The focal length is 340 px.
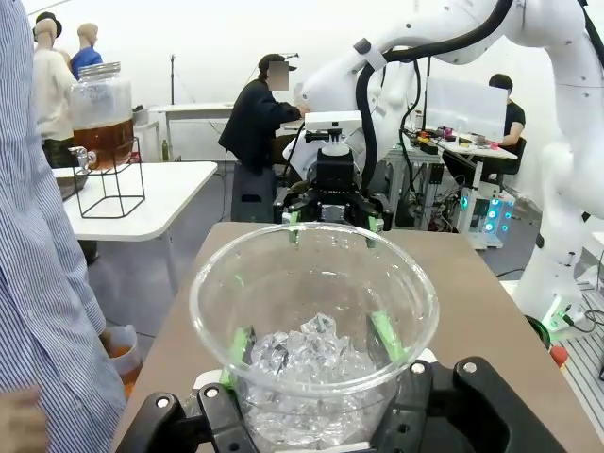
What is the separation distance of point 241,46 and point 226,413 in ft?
12.545

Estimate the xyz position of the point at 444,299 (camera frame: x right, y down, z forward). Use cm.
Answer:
(23.1, 9.3, 54.8)

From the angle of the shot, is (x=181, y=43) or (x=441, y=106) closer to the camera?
(x=441, y=106)

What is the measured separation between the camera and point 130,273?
204.9 centimetres

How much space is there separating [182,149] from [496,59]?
11.984ft

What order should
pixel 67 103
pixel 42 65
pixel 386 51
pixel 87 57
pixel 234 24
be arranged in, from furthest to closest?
1. pixel 234 24
2. pixel 87 57
3. pixel 67 103
4. pixel 42 65
5. pixel 386 51

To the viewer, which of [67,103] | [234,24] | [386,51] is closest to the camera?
[386,51]

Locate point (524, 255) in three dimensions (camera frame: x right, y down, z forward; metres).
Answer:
(1.754, 0.082, 2.417)

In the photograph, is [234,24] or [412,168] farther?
[234,24]

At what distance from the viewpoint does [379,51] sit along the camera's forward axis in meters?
0.468

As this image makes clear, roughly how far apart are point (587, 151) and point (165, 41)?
3.939 m

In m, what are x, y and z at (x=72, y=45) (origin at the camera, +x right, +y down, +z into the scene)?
(-2.860, -2.395, 2.846)

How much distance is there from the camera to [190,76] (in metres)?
3.298

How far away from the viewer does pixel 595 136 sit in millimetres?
425

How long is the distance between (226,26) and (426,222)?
2.843 meters

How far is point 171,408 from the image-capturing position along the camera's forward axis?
9.7 centimetres

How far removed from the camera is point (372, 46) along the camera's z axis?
1.525 ft

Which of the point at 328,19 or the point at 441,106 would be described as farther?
the point at 328,19

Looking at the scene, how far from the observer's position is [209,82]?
3346 millimetres

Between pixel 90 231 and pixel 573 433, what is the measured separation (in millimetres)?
957

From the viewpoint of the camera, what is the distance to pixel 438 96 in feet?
7.231

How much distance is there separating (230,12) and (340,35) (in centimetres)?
119.9

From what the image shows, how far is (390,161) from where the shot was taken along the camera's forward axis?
2.235 m
